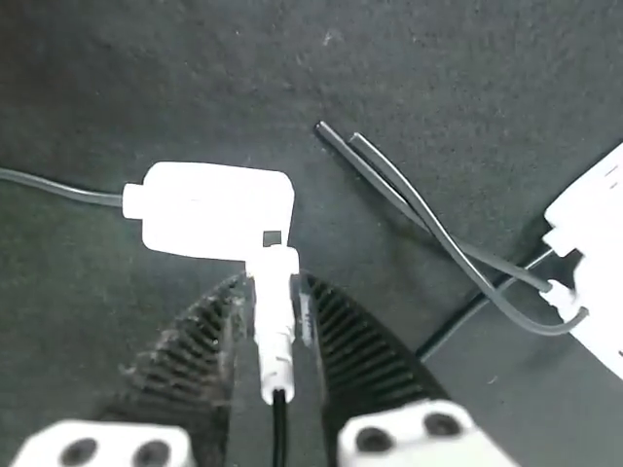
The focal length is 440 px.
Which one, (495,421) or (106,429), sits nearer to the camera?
(106,429)

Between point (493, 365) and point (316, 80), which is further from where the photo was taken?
point (493, 365)

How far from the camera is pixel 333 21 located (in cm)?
14.7

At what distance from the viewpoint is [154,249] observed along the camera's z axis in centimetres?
15.6

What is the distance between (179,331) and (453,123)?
12.5 cm

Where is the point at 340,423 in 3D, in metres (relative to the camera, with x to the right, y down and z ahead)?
(0.006, 0.036, 0.081)

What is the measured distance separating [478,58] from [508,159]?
42mm

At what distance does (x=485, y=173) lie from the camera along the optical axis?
179mm

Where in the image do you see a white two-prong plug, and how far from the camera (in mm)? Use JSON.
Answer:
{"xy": [274, 336], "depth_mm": 123}

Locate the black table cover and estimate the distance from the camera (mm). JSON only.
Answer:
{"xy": [438, 79], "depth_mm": 161}

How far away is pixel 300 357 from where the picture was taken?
0.191m

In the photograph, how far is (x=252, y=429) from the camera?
0.211m

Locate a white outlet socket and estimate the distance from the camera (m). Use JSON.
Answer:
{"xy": [215, 208], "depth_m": 0.150}

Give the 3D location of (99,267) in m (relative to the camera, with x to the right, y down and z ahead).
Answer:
(-0.077, 0.015, 0.167)

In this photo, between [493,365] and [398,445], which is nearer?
[398,445]

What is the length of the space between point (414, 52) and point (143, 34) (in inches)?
3.55

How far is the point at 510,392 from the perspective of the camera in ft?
0.759

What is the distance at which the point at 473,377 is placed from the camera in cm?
22.2

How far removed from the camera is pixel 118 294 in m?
0.172

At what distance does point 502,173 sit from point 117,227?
15.1 centimetres
